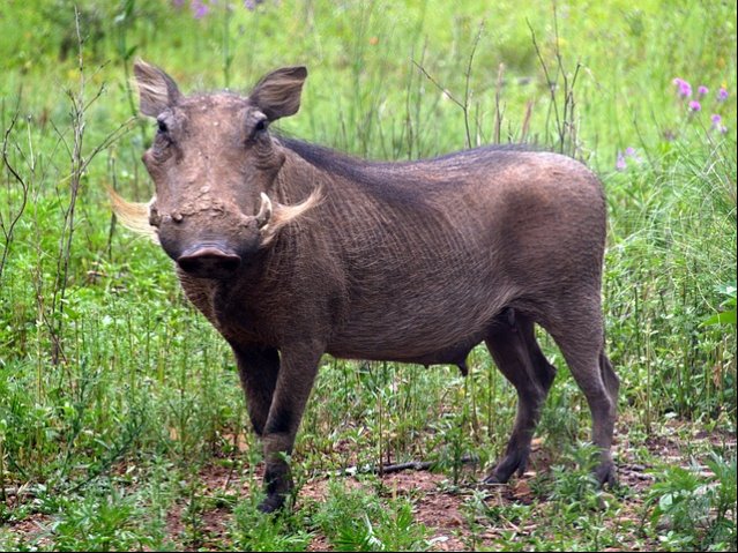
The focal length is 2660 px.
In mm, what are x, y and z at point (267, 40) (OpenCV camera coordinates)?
(-823, -1909, 21578)

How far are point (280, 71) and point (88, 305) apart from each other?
254 cm

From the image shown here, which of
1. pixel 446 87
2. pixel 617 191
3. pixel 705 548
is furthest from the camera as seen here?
pixel 446 87

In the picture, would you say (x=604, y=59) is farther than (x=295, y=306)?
Yes

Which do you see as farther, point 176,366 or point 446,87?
point 446,87

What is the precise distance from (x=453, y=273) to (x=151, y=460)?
117 cm

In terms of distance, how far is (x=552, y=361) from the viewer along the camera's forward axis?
10312 mm

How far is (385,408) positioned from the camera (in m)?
9.76

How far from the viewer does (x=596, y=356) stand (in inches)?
354

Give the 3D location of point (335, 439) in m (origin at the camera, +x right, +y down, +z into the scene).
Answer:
(-0.12, 0.57, 9.33)

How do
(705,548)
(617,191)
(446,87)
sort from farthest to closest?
(446,87), (617,191), (705,548)

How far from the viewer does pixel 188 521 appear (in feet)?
25.0

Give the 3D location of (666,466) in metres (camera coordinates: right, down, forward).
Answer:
(0.83, 0.53, 7.39)

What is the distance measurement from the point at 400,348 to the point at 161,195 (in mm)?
1572

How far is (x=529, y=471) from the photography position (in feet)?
31.1

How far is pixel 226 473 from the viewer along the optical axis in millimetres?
9180

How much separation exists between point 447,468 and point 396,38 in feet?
37.7

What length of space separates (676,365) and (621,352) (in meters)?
0.36

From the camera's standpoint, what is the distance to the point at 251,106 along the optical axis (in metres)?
7.72

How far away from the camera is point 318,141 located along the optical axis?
14.6m

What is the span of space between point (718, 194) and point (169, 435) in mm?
2526

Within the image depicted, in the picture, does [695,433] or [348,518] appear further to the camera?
[695,433]

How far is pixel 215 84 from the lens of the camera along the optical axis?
58.3 ft
